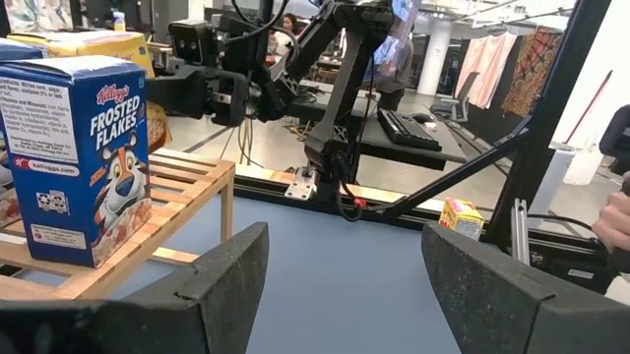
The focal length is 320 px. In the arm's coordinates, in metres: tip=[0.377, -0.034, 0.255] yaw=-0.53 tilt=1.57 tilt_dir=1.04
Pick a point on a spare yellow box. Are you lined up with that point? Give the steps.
Spare yellow box: at (462, 215)
Going straight down, the gripper lands: below the picture
Gap right in the picture ≈ 0.225 m
Gap up in the picture ≈ 0.328 m
Picture right, in the arm's axes = (cos(yaw), sin(yaw)) = (cos(-0.53), sin(-0.53)) = (0.863, -0.506)
Picture up, in the arm's axes = (-sin(yaw), cos(yaw)) = (0.506, 0.863)
Move = gap right · picture right + gap up · picture up = 0.225 · (0.863, -0.506) + 0.328 · (0.506, 0.863) = (0.360, 0.169) m
Target = tip + move = (0.377, -0.034) + (0.360, 0.169) = (0.737, 0.135) m
Distance to move = √(0.360² + 0.169²) = 0.398 m
Lined up (within 0.02 m)? 0.398 ≥ 0.02, so no
